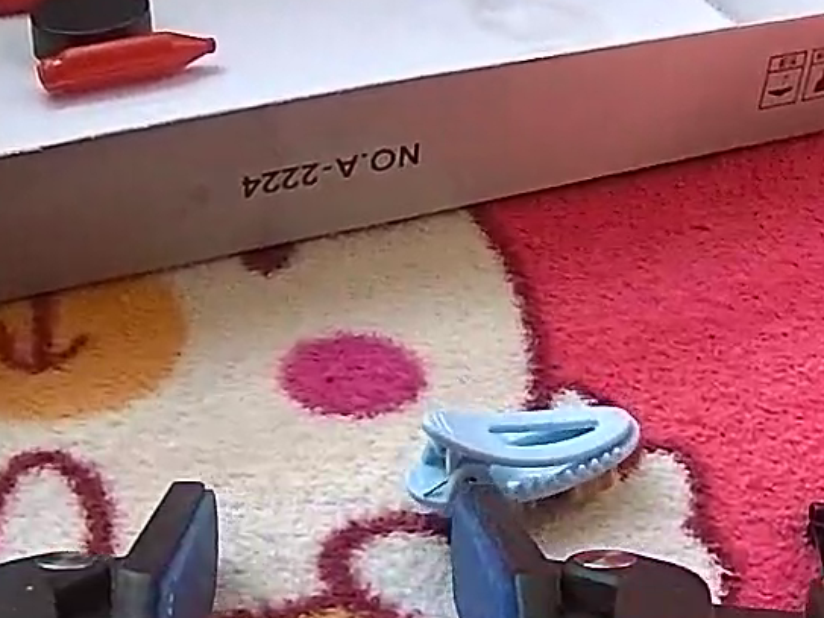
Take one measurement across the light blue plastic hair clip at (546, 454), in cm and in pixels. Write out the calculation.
Actual size ≈ 3.6 cm
Edge pixels: (416, 464), (634, 449)
Size in the image = sqrt((634 - 416)^2 + (464 - 449)^2) = 219 px
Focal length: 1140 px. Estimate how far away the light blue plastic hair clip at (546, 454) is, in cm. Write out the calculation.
Depth = focal length * actual size / size in the image = 1140 * 3.6 / 219 = 18.7 cm
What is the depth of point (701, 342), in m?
0.212
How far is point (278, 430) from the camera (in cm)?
19.3
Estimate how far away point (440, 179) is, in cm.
23.5
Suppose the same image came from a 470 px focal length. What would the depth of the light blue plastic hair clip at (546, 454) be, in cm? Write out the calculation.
Depth = focal length * actual size / size in the image = 470 * 3.6 / 219 = 7.7 cm
